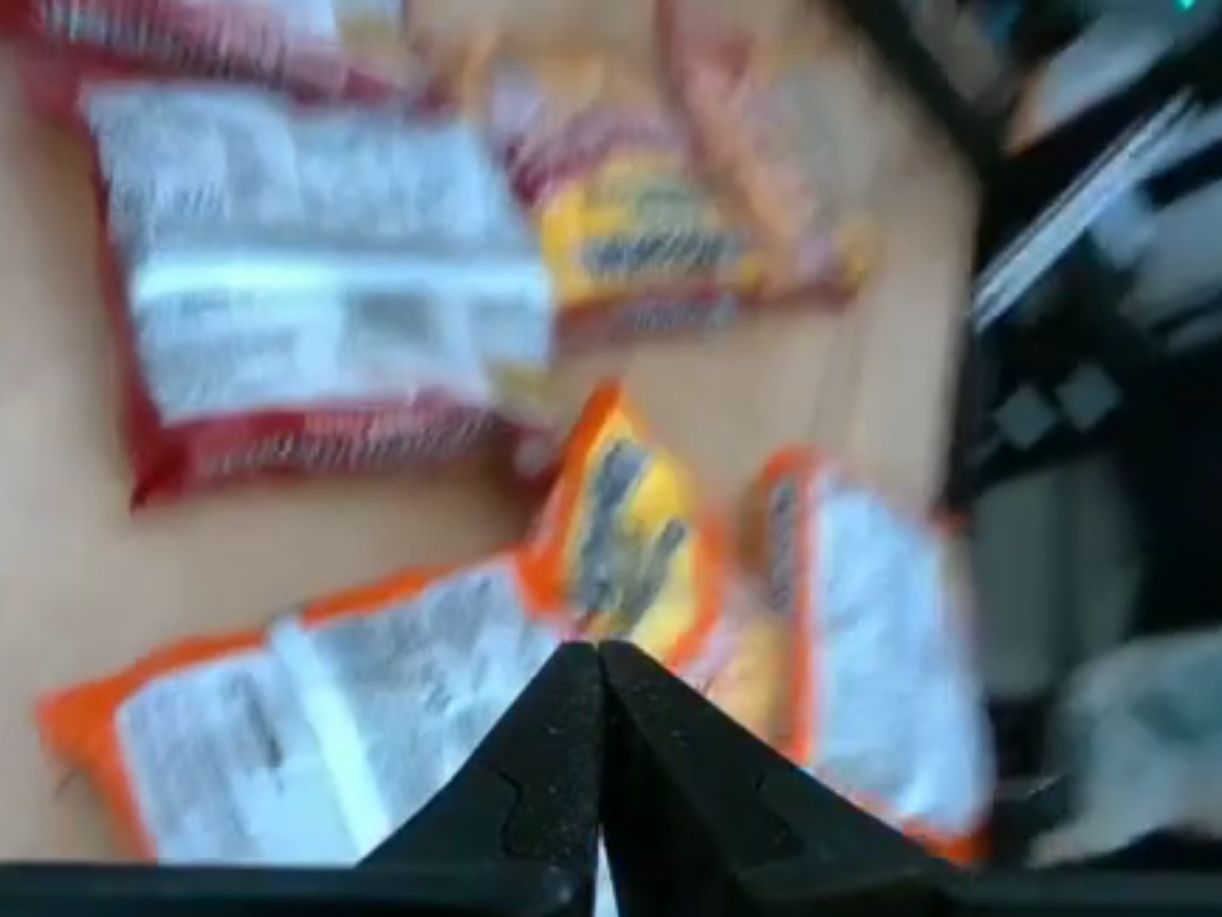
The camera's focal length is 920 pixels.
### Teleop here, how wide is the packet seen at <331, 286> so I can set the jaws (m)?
~0.118 metres.

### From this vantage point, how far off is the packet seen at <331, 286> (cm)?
~23.1 centimetres.

